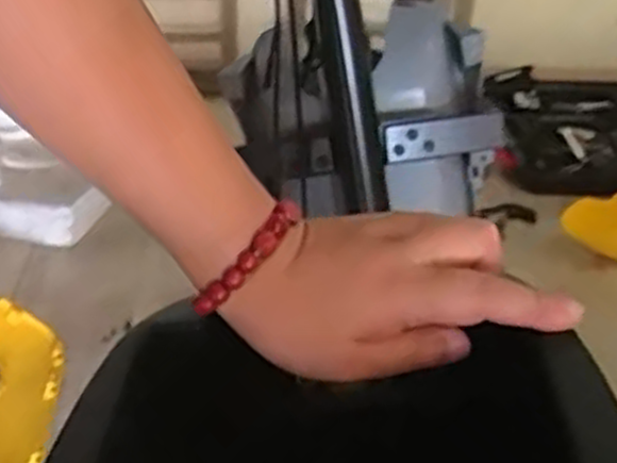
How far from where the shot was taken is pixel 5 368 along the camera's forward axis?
1.231 metres

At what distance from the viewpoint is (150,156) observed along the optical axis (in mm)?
373

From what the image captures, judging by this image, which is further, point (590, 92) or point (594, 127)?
point (590, 92)

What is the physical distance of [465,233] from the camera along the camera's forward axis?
395 millimetres

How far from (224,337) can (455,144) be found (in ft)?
1.681

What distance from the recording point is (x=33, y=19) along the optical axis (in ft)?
1.126

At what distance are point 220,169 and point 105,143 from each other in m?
0.054

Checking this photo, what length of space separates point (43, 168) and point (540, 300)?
55.65 inches

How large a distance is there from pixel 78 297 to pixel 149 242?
15.4cm

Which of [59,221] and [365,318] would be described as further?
[59,221]

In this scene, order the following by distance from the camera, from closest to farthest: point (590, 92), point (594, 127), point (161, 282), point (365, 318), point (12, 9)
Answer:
point (12, 9)
point (365, 318)
point (161, 282)
point (594, 127)
point (590, 92)

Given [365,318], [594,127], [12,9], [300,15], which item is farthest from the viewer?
[594,127]

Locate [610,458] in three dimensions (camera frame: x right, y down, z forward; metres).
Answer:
(0.106, 0.080, 0.317)

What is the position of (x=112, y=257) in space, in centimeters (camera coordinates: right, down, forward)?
(-34.4, 4.5, 148.2)

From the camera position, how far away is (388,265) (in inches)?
15.30

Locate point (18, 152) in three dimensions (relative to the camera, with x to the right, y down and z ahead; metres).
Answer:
(-0.577, -0.156, 1.658)

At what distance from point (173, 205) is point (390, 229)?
3.99 inches

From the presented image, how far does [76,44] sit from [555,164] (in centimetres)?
168.4

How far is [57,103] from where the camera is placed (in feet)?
1.187

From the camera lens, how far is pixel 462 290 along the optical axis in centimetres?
38.0

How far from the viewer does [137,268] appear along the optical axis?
1.463 m

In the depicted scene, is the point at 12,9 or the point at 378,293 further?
the point at 378,293

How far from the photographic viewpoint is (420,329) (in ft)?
1.266
